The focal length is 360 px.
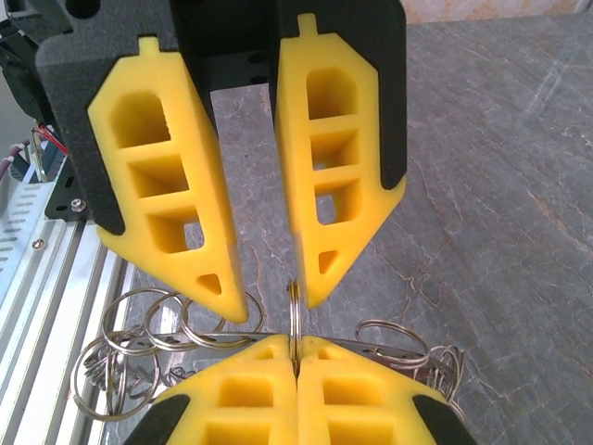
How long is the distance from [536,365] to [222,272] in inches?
11.20

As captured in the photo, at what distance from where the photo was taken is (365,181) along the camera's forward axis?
0.084 m

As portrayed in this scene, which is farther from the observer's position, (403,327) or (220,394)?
(403,327)

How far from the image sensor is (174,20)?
0.240 feet

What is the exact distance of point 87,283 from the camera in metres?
0.320

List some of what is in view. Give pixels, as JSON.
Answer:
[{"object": "keyring", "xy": [294, 311]}]

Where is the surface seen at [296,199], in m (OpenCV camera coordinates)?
(-0.001, -0.005, 0.083)

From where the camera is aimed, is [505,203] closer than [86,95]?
No

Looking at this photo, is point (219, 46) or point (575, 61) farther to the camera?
point (575, 61)

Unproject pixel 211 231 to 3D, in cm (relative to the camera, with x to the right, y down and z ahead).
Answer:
(-2.0, 0.3, 8.1)

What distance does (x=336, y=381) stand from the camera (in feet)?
0.233

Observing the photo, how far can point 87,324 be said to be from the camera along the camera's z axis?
0.298m

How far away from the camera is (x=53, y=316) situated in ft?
0.992

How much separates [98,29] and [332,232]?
0.207 feet

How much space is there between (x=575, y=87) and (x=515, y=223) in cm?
26.5

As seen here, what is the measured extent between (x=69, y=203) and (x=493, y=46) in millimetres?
596

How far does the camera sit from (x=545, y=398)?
0.255 meters

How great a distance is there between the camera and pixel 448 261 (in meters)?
0.321
